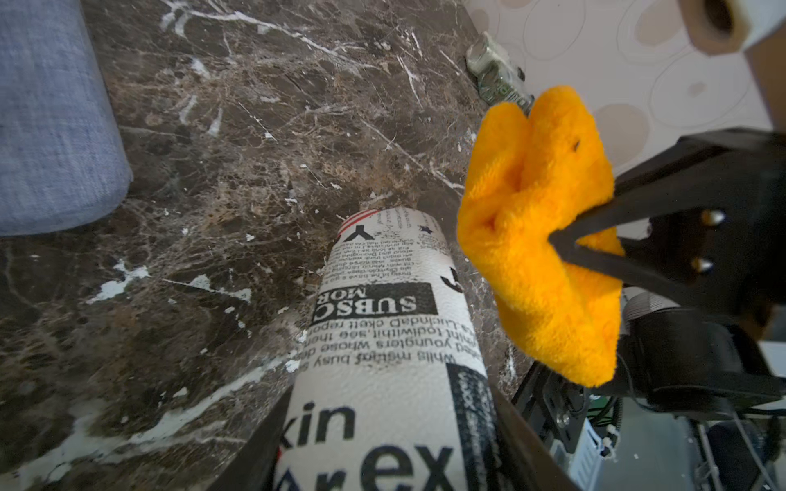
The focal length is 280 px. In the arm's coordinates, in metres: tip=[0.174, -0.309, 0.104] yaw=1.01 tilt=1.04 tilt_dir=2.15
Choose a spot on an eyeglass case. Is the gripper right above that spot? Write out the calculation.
Eyeglass case: pixel (383, 340)
Where the gripper would land: (298, 392)
Offset right in the image ~ -0.015 m (as if seen from straight overhead; perspective puts the point's pixel right of the landing spot)
Offset up in the image ~ 0.016 m
Image right, in the arm's axes = (cos(yaw), sin(yaw)) = (cos(1.01), sin(1.01)) = (0.532, 0.847)
Image up, in the arm's axes = (-sin(yaw), cos(yaw)) = (-0.847, 0.532)
Move = offset right * image right + offset up * image up = -0.015 * (0.532, 0.847) + 0.016 * (-0.847, 0.532) = (-0.022, -0.004) m
New position = tip + move = (0.174, -0.309) + (-0.022, -0.004) = (0.152, -0.313) m
Length of the move = sqrt((-0.022)**2 + (-0.004)**2) = 0.022 m
Lined up (within 0.02 m)? 0.022 >= 0.02, so no
